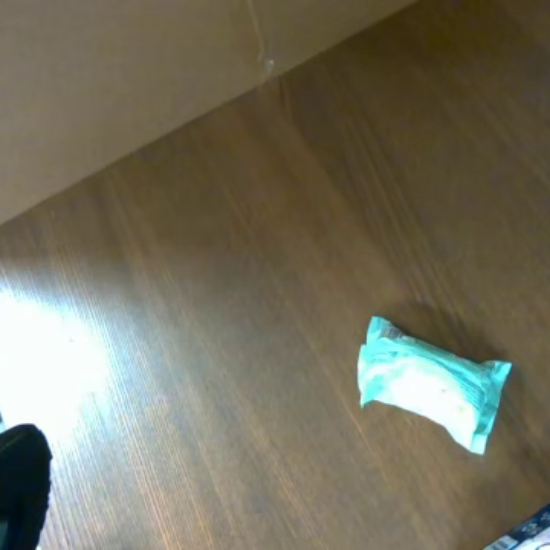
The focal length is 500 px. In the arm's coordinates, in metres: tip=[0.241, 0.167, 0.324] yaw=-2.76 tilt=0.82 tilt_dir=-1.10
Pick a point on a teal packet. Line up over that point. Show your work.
Teal packet: pixel (419, 379)
Spot straight below the gripper: (364, 460)
Gap right in the image ≈ 0.045 m
Gap up in the image ≈ 0.059 m
Image right, in the arm's axes = (cos(yaw), sin(yaw)) = (cos(-2.76), sin(-2.76)) = (-0.928, -0.372)
Image up, in the arm's axes = (-sin(yaw), cos(yaw)) = (0.372, -0.928)
Move = gap right × image right + gap up × image up = 0.045 × (-0.928, -0.372) + 0.059 × (0.372, -0.928) = (-0.020, -0.071) m
Target = tip + move = (0.241, 0.167) + (-0.020, -0.071) = (0.221, 0.096) m
Length of the move = √((-0.020)² + (-0.071)²) = 0.074 m
Lined up before moving (within 0.02 m)? 0.074 ≥ 0.02, so no
